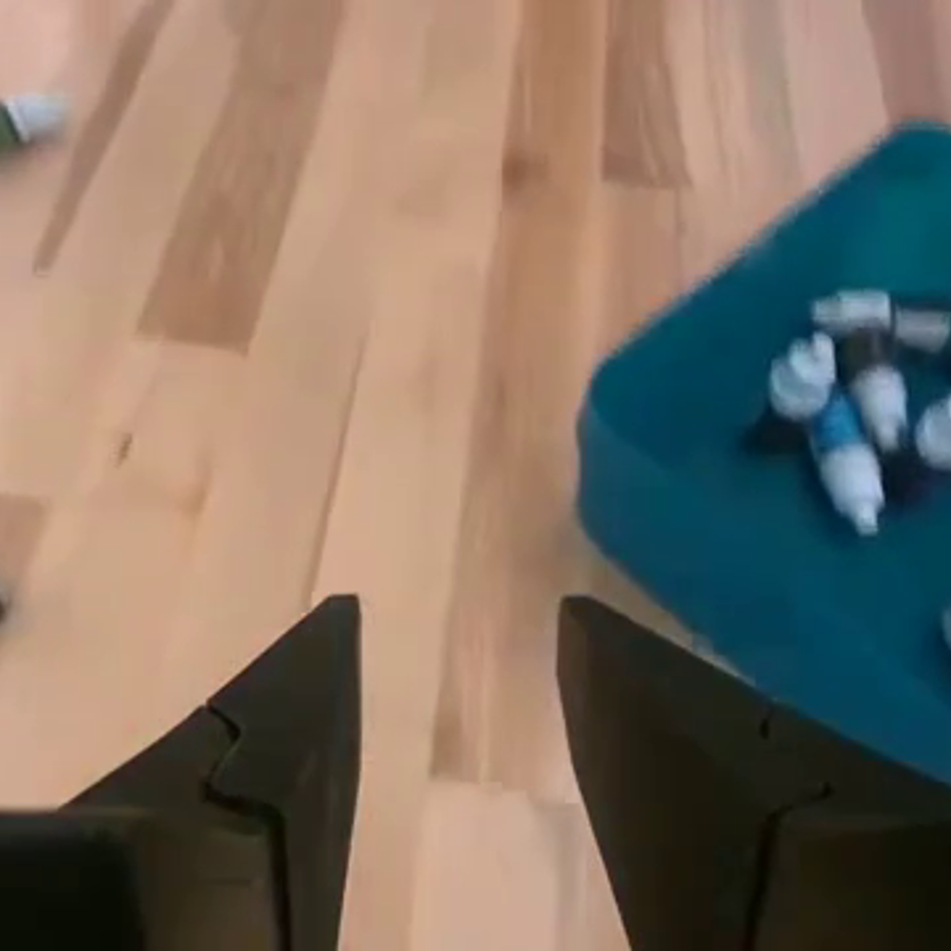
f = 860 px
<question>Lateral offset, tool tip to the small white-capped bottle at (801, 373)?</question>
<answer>right by 12.4 cm</answer>
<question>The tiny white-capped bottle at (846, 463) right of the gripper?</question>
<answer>yes</answer>
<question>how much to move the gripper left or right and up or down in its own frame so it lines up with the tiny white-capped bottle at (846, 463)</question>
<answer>right by 14.3 cm, down by 3.7 cm</answer>
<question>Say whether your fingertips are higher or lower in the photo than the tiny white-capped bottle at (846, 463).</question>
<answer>lower</answer>
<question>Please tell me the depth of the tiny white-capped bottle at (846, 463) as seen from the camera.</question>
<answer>28.1 cm</answer>
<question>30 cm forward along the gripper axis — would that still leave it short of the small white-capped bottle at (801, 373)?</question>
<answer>no</answer>
